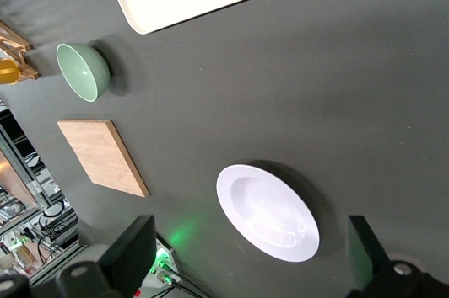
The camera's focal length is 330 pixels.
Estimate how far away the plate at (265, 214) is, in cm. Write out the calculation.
Physical span ≈ 21.6 cm
Edges: (224, 169), (312, 257)
Span in the image = √((312 − 224)² + (257 − 169)²) = 124 px
Depth = focal length × physical span ÷ span in the image = 330 × 21.6 ÷ 124 = 57.5 cm
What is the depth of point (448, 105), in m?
0.354
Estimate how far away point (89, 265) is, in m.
0.110
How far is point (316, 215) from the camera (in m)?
0.562
